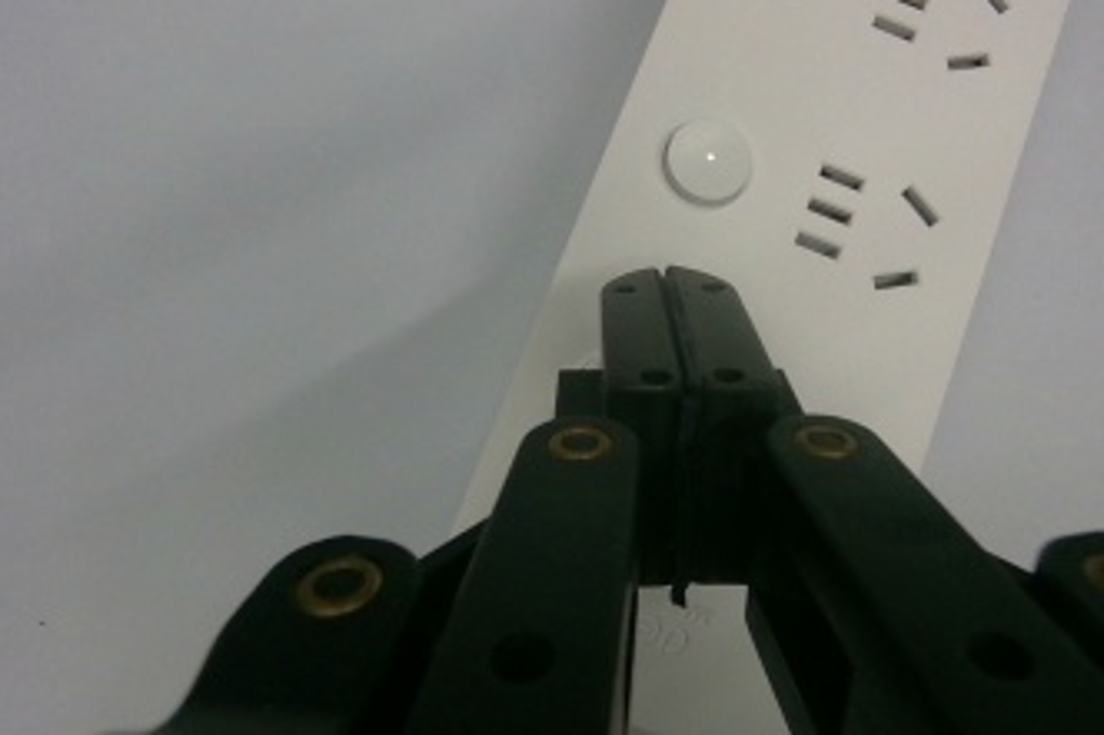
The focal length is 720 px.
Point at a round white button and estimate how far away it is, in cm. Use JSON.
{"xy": [706, 157], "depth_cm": 12.1}
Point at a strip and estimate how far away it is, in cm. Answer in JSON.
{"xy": [839, 128], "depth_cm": 12.4}
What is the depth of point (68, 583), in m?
0.13
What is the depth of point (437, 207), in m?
0.15
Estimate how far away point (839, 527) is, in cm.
6.4
